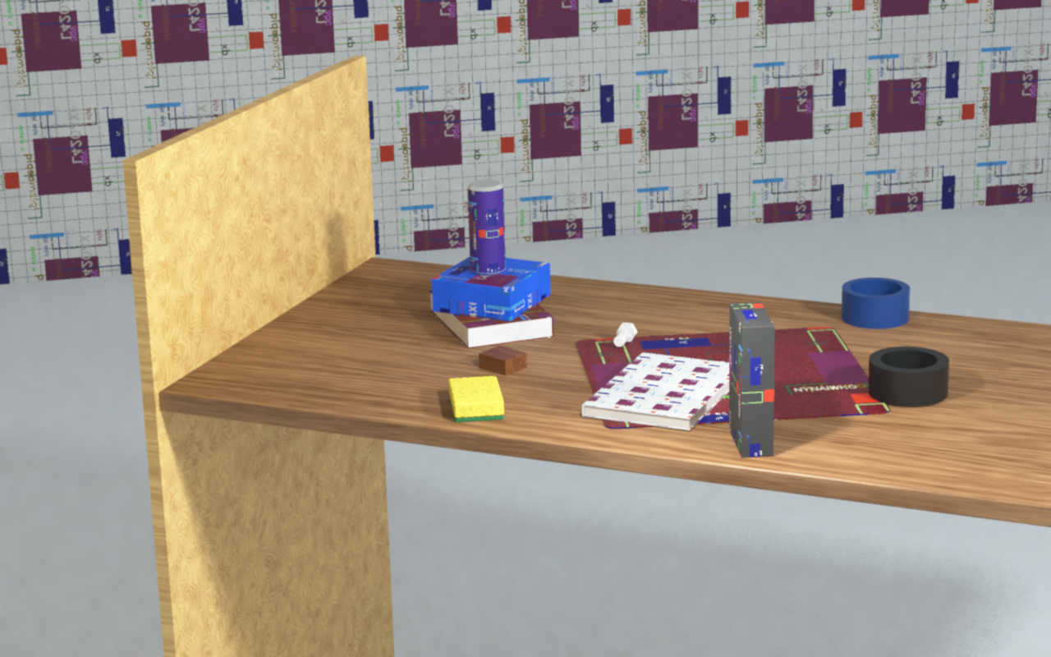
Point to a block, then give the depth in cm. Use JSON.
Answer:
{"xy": [502, 360], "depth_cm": 324.5}

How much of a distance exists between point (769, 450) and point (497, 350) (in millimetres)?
508

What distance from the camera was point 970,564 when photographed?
181.77 inches

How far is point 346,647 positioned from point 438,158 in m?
3.00

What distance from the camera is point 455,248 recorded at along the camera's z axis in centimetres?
678.2

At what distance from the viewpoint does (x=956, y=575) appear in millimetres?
4571

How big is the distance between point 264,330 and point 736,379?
84.2 centimetres

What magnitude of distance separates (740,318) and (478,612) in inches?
66.53

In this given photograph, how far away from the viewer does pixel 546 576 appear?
4612 mm

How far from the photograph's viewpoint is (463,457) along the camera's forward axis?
5.23 m

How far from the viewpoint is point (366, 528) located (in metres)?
3.89

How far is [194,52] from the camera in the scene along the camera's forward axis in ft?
21.19

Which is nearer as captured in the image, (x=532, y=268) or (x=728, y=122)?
(x=532, y=268)

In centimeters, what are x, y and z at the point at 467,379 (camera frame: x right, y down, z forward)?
(-7.9, 7.0, 315.8)

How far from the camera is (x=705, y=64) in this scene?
265.92 inches

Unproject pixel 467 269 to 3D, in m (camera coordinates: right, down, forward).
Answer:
(-0.086, -0.087, 3.453)

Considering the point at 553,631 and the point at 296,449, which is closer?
the point at 296,449

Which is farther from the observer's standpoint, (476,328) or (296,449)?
(296,449)
